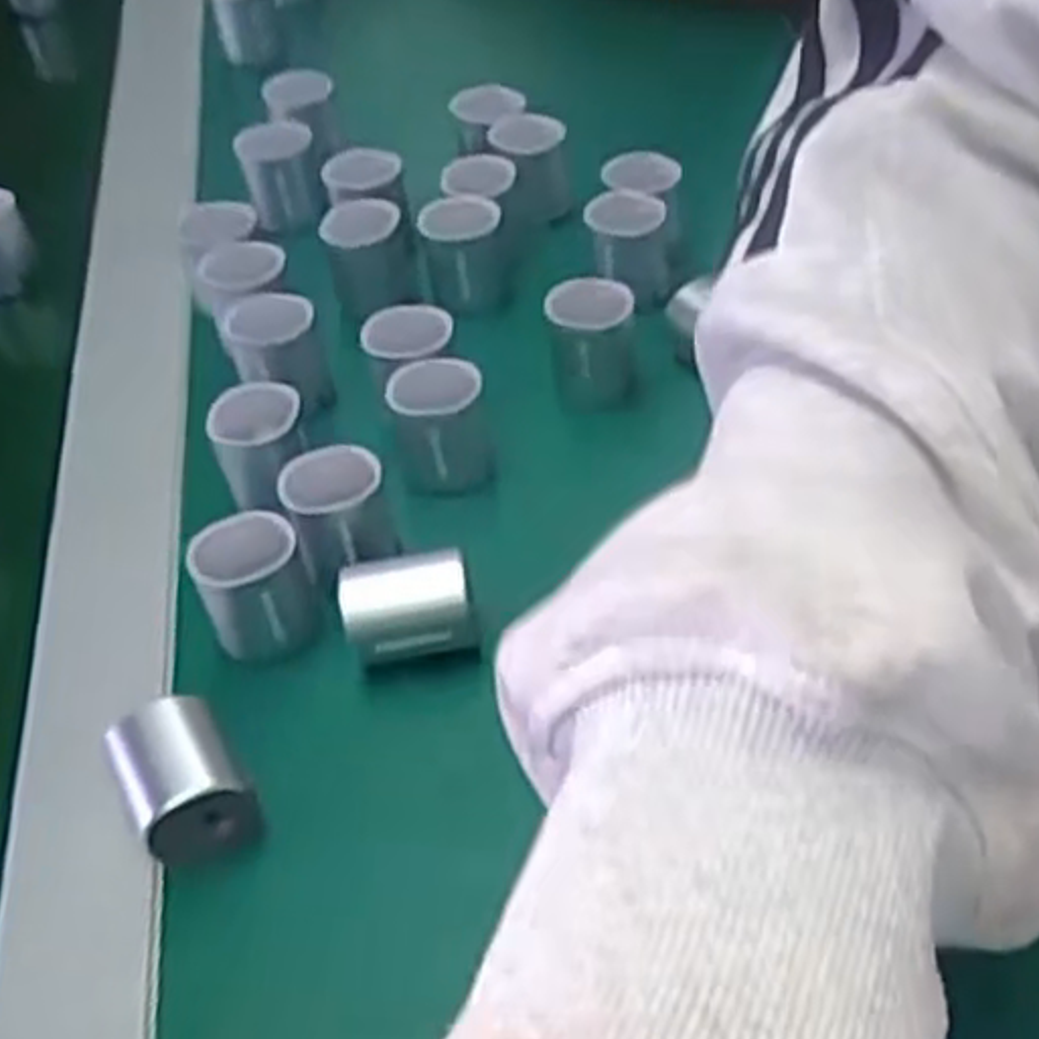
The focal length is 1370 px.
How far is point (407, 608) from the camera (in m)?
0.396
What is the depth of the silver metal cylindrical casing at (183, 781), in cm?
36.9
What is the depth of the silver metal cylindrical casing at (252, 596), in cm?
41.2
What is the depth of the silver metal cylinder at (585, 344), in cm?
48.2
